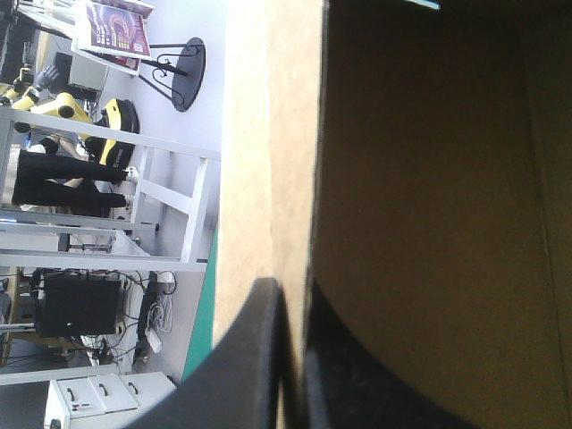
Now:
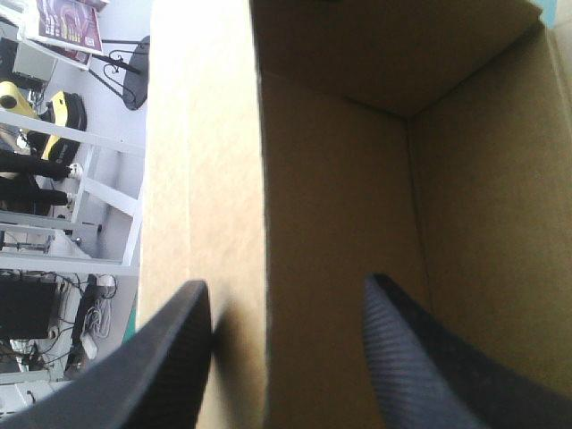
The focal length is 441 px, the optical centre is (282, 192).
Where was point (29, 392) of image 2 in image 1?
[101, 385]
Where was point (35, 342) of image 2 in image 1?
[103, 338]
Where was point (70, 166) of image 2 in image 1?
[126, 169]
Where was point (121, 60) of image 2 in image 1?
[168, 63]
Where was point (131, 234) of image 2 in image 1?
[188, 232]
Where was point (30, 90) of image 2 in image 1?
[86, 100]
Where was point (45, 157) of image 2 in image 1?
[102, 162]
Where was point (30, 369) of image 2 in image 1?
[101, 363]
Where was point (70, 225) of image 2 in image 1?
[129, 226]
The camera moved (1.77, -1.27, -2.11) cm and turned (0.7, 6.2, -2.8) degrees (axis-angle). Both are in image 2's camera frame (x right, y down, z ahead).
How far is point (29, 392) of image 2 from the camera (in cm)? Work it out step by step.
In image 1: (101, 385)
Lens distortion: small
With the camera's turn undone = (101, 385) rotated by (-0.7, -6.2, 2.8) degrees = (31, 391)
Parallax in x = 31 - 29 = 2 px, too small to triangulate
Depth: about 204.8 cm
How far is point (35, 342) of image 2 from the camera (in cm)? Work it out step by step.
In image 1: (103, 338)
Lens distortion: small
With the camera's turn undone = (103, 338) rotated by (-0.7, -6.2, 2.8) degrees = (36, 341)
Parallax in x = 36 - 35 = 1 px, too small to triangulate
Depth: about 275.1 cm
